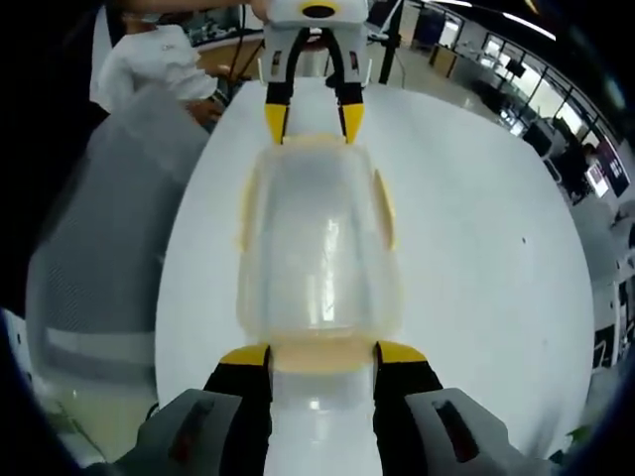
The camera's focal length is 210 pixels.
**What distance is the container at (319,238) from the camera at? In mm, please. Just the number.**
201

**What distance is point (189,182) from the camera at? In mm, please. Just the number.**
268

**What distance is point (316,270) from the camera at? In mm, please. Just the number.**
189

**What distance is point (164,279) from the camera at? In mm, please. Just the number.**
209

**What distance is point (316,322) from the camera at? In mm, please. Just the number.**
168

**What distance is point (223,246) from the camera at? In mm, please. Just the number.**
232

